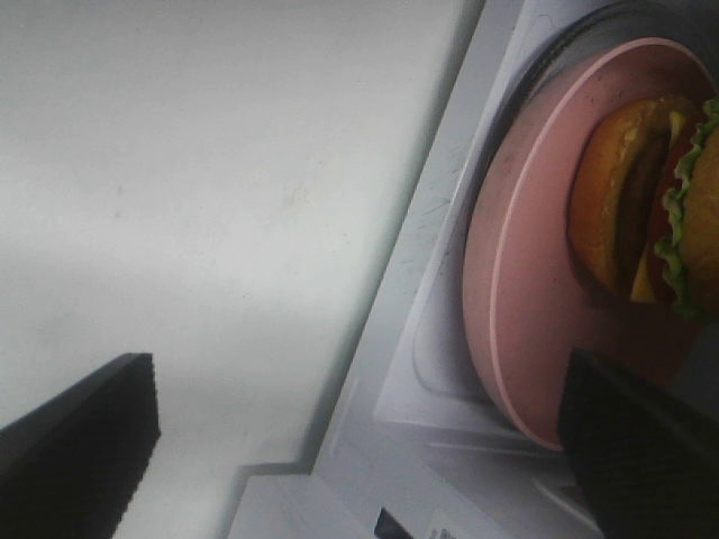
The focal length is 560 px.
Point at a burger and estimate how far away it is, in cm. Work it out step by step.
Pixel: (643, 233)
Edge pixels: (643, 100), (643, 301)
Apparent size = 301 - 100 = 201 px
Actual size: about 10.3 cm
Depth = focal length * actual size / apparent size = 560 * 10.3 / 201 = 28.7 cm
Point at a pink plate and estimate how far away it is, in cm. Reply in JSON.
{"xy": [533, 305], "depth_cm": 30.3}
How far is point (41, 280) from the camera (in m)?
0.219
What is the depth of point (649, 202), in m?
0.275
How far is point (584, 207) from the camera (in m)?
0.292
